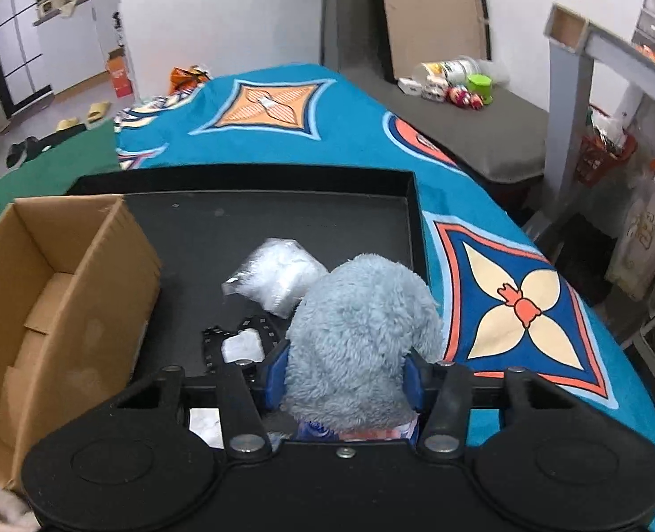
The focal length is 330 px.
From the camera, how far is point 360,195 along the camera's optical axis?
1.061 feet

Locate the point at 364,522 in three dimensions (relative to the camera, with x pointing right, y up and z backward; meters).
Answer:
(0.005, -0.038, -0.038)

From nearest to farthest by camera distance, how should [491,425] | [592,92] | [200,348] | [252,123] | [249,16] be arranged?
1. [491,425]
2. [200,348]
3. [252,123]
4. [592,92]
5. [249,16]

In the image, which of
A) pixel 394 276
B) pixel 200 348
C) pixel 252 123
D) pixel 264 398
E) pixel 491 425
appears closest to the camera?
pixel 264 398

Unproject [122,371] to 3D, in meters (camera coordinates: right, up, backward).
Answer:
(-0.146, -0.073, -0.192)

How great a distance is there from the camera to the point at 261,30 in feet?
4.004

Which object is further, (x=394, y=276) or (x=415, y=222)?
(x=415, y=222)

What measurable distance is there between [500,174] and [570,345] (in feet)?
0.889

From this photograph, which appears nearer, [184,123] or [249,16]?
[184,123]

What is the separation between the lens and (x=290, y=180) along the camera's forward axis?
0.321 m

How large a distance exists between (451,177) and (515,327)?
0.183m

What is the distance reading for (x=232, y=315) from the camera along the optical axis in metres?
0.249

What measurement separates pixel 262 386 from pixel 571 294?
11.82 inches

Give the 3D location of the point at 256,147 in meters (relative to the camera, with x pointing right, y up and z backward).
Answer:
(-0.090, 0.149, -0.394)

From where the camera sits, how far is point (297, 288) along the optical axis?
227 mm

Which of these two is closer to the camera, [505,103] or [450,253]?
[450,253]

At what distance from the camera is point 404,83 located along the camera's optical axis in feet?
1.862

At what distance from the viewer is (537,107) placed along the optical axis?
605 mm

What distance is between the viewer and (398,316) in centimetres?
12.0

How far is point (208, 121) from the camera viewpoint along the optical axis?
0.442 m

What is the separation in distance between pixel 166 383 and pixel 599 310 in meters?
0.744

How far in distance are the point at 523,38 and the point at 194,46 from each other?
1.283 meters

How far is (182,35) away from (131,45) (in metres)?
0.236
